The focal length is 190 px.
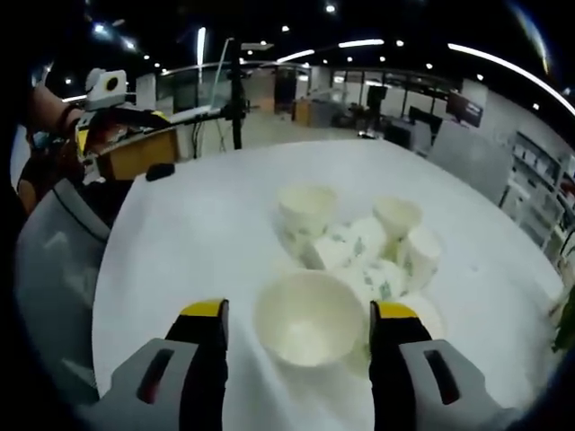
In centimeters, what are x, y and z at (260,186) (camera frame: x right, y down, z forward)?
(-7.9, -7.1, 40.9)

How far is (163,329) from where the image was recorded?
14.7 cm

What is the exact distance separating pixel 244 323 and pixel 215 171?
0.419 m

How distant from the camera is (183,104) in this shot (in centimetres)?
435.8

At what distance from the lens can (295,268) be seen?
0.240m

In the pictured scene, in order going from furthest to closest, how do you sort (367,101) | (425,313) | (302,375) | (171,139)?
(367,101), (171,139), (302,375), (425,313)

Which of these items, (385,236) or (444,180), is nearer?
(385,236)

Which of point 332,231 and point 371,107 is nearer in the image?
point 332,231

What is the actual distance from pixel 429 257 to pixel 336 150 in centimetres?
59.7

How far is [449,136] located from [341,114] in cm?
486.2

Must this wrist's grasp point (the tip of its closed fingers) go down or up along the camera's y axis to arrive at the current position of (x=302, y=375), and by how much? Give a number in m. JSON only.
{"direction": "down", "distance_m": 0.092}

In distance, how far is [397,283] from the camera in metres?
0.166

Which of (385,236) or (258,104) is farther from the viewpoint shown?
(258,104)

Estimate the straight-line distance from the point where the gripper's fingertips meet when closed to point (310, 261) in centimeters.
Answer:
10.6

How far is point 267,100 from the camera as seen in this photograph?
5.210 meters

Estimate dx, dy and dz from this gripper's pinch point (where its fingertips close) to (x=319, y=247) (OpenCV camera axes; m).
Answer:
(0.013, -0.024, 0.076)

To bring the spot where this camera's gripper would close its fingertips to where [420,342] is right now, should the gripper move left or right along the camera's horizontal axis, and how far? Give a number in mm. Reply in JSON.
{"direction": "right", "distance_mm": 40}

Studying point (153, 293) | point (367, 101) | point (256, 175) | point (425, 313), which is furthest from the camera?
point (367, 101)

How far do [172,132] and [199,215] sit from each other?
171.1cm

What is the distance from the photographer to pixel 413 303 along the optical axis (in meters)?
0.116

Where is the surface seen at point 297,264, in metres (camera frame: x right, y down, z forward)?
(0.001, 0.060, 0.246)

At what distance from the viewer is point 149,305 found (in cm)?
16.5

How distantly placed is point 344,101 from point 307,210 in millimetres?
5867

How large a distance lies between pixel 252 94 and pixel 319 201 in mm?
6405

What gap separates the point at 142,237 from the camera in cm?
25.4

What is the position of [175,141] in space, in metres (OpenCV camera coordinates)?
(-1.275, -0.812, 1.587)

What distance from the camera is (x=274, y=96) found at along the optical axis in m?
5.097
